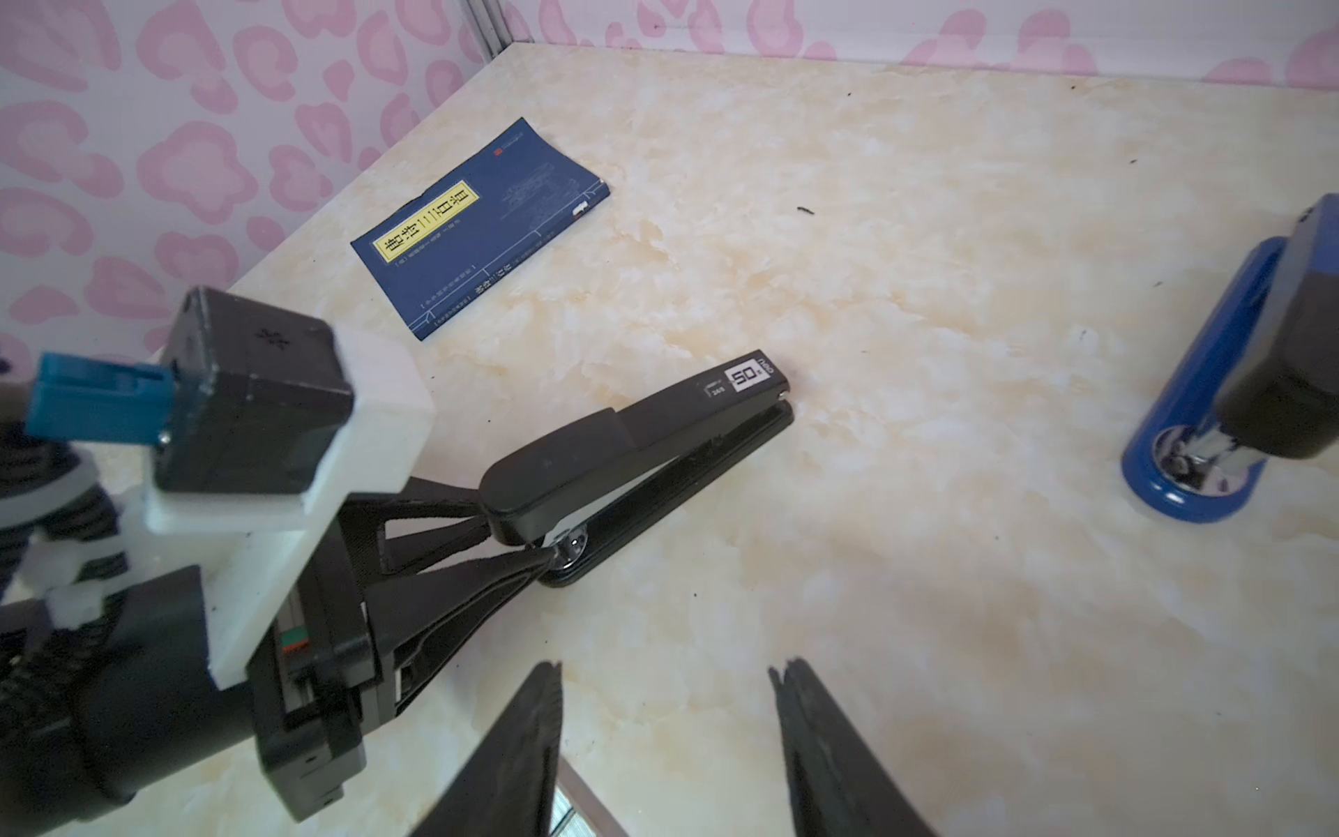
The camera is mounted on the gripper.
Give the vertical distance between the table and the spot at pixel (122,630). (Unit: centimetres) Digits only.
12.2

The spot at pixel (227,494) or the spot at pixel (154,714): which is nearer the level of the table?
spot at pixel (154,714)

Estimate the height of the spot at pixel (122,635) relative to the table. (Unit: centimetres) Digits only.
12.2

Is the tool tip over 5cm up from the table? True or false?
True.

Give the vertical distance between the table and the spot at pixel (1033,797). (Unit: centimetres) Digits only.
0.0

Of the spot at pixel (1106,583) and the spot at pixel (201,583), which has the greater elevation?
spot at pixel (201,583)

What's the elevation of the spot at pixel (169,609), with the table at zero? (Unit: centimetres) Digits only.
11.7

